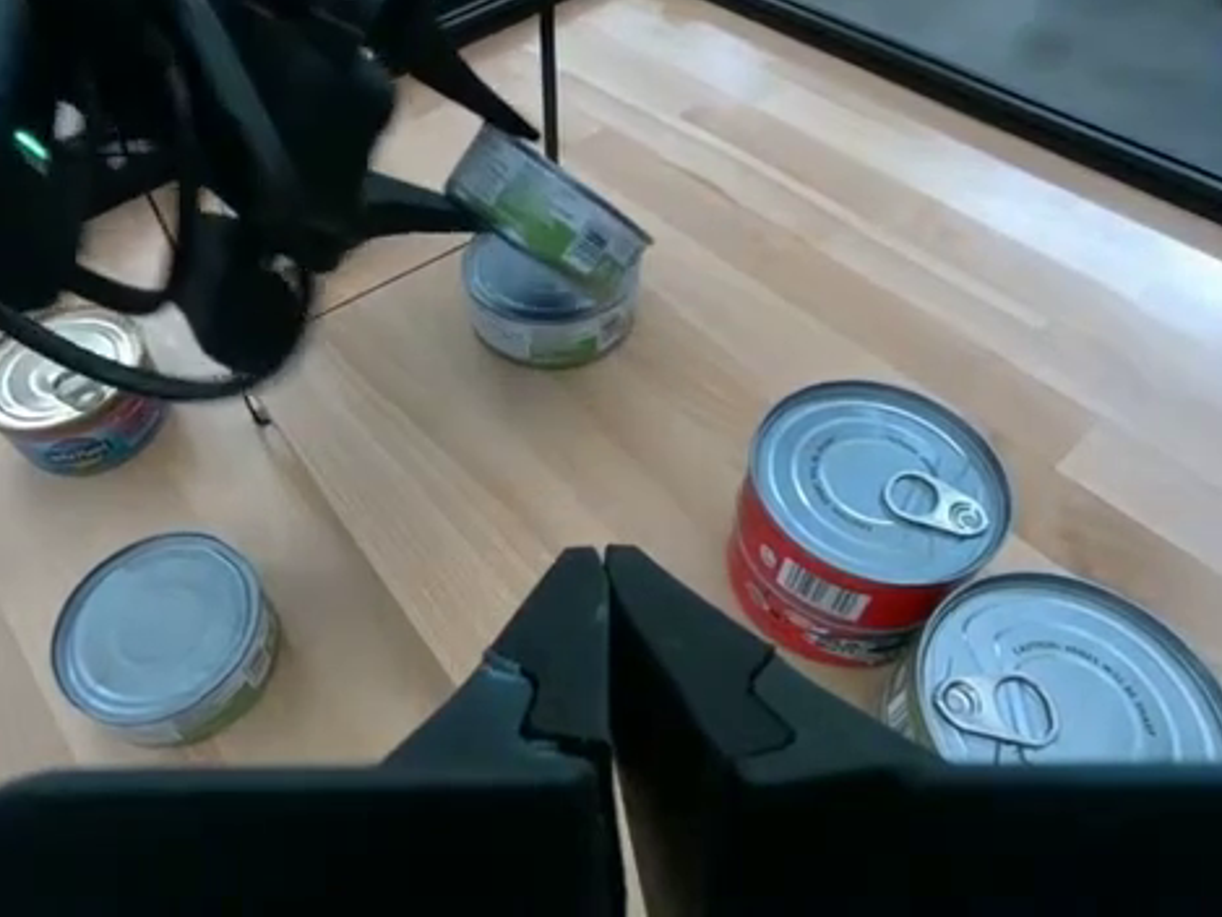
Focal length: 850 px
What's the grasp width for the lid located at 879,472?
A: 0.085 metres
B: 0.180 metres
A
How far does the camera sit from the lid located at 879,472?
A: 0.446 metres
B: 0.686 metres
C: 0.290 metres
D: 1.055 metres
C
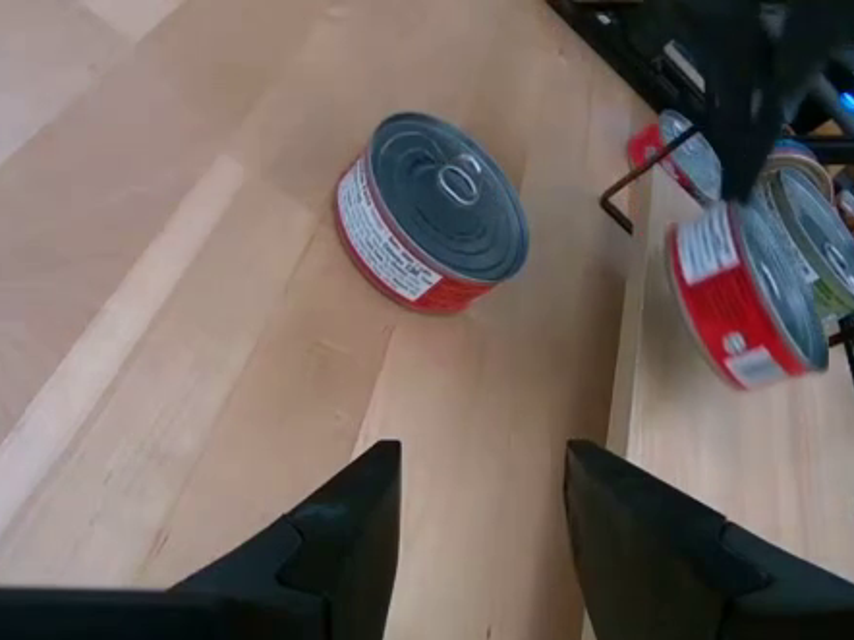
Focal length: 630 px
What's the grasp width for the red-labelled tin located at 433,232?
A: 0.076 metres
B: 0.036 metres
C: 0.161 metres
A
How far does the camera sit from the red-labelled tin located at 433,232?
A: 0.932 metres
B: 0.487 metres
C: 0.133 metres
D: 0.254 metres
D
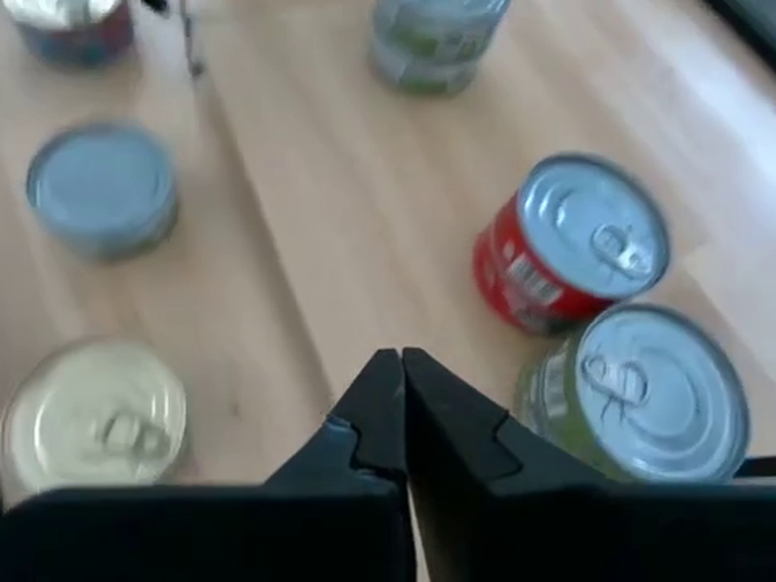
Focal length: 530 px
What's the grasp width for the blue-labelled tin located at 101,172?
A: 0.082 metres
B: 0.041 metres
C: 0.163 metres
A
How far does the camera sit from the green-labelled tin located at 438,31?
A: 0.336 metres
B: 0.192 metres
A
